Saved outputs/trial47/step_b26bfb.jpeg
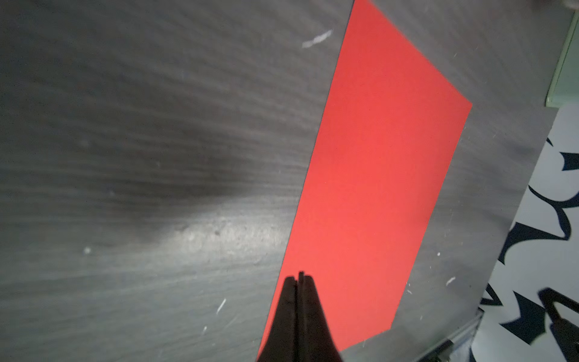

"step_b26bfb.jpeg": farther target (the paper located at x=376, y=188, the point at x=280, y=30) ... the paper located at x=376, y=188
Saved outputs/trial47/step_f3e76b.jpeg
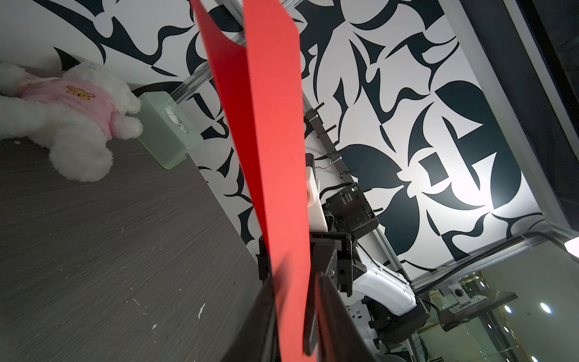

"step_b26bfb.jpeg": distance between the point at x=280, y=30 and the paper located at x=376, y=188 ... 145 mm
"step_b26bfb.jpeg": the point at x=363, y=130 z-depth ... 163 mm
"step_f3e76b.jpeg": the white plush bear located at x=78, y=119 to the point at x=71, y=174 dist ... 116 mm
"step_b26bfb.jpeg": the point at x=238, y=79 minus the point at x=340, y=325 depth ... -110 mm
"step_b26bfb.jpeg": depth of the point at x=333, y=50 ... 132 mm
